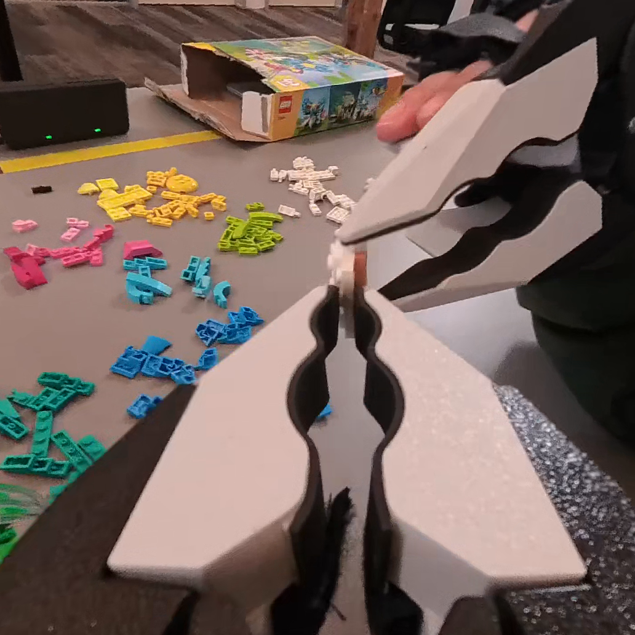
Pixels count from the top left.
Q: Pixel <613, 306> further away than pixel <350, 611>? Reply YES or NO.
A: YES
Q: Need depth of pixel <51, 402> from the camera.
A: 297 millimetres
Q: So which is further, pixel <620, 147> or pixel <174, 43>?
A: pixel <174, 43>
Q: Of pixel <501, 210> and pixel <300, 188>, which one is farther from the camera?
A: pixel <300, 188>
